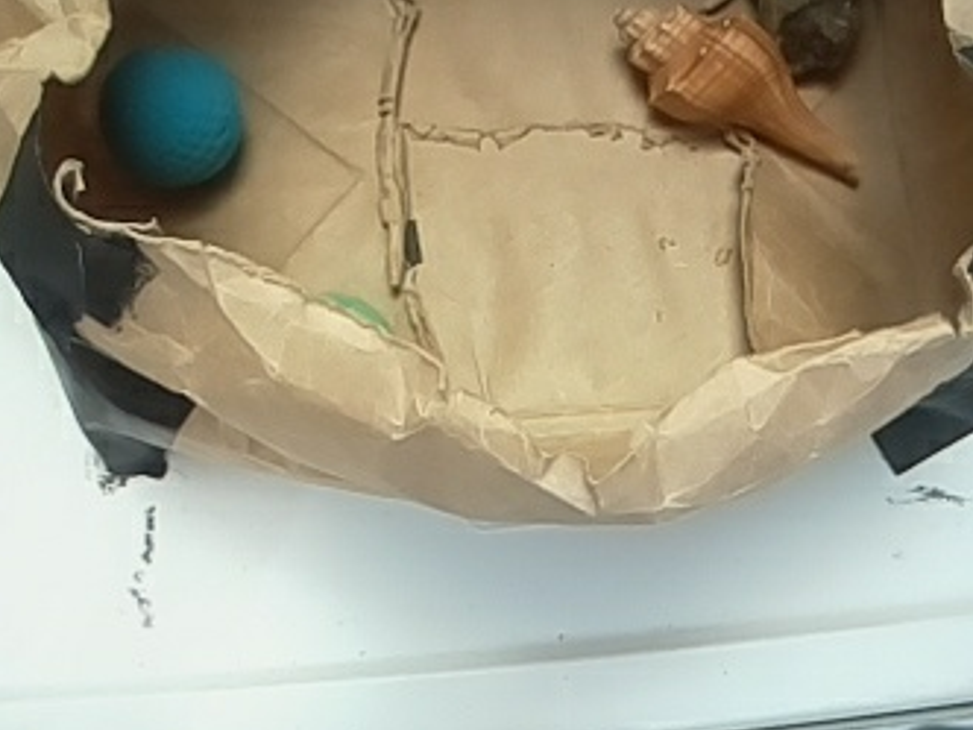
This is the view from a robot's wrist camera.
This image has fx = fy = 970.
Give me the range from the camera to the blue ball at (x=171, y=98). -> Approx. 27.3 centimeters
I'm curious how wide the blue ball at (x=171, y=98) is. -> Approx. 3.9 centimeters
